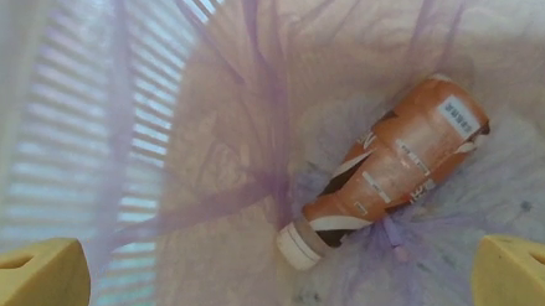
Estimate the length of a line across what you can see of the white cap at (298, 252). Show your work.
Physical size ≈ 3.2 cm
Opposite edges: (280, 230), (310, 266)
Size in the image = √((310 − 280)² + (266 − 230)²) = 47 px
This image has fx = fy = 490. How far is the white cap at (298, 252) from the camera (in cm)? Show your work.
Distance = focal length × physical size / size in the image = 490 × 3.2 / 47 = 33.4 cm
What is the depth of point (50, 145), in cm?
13.1
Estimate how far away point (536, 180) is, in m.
0.348
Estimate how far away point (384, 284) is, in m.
0.348
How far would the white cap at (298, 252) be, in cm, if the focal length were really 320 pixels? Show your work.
Distance = focal length × physical size / size in the image = 320 × 3.2 / 47 = 21.8 cm
